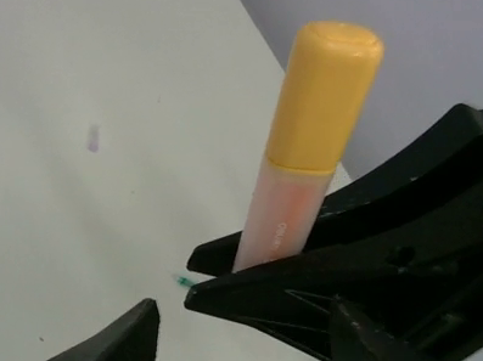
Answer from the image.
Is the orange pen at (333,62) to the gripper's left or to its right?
right

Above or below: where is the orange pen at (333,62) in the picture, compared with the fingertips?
above

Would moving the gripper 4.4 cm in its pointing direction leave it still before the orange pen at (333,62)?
no

